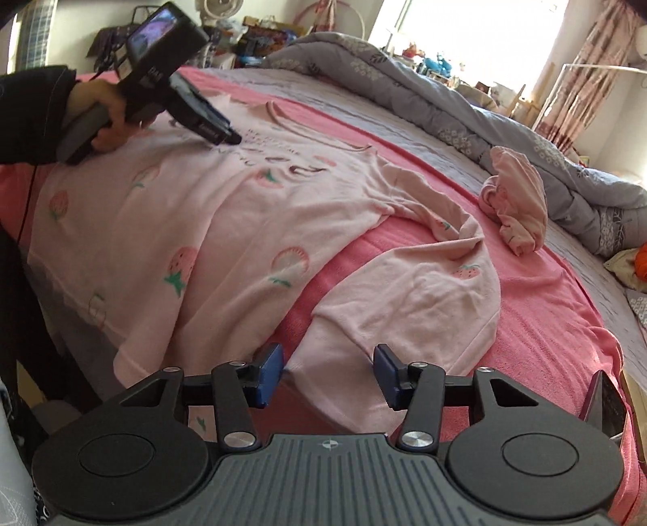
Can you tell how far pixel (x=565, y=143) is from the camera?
It's roughly 157.7cm from the lens.

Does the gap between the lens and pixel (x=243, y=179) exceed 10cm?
Yep

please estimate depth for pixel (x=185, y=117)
The camera is 22.1cm from pixel (x=185, y=117).

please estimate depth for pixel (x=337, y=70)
101.1cm or so.

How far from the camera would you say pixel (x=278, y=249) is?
About 20.0cm from the camera.

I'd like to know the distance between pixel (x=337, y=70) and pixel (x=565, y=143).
About 182.2cm apart.

